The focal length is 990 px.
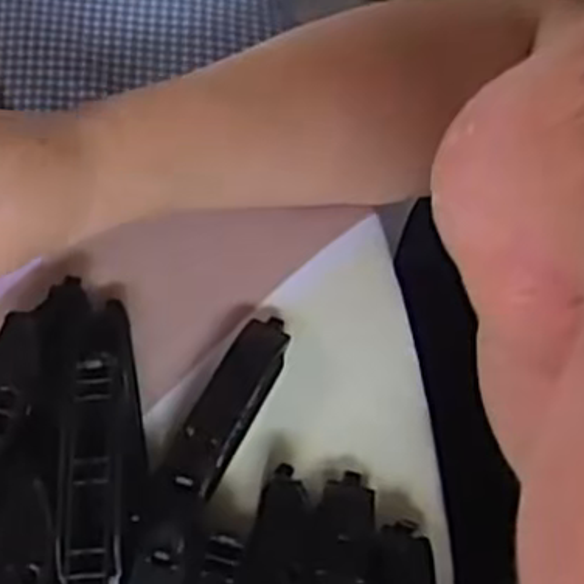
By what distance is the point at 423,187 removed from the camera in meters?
0.383

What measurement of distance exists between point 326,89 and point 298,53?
16mm

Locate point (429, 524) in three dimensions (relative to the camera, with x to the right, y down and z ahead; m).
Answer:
(0.045, 0.076, 0.331)

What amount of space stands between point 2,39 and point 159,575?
259 mm

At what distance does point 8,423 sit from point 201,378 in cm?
7.3

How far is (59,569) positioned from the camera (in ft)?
0.908

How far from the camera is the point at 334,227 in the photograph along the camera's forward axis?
39.1cm

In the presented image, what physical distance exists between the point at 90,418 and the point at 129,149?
0.082m

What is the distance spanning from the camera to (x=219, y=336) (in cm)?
35.6

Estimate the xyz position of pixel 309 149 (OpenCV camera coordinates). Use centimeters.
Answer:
(0.6, -4.9, 34.8)

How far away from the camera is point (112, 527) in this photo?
0.284 m

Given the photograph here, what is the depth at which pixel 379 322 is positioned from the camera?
0.363m

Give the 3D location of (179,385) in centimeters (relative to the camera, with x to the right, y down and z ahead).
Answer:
(-3.9, 3.3, 34.2)

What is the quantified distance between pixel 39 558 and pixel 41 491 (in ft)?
0.062

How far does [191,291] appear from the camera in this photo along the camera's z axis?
36.4 centimetres

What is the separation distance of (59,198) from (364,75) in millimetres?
124

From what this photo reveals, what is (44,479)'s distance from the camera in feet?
0.937

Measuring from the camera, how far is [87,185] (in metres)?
0.290
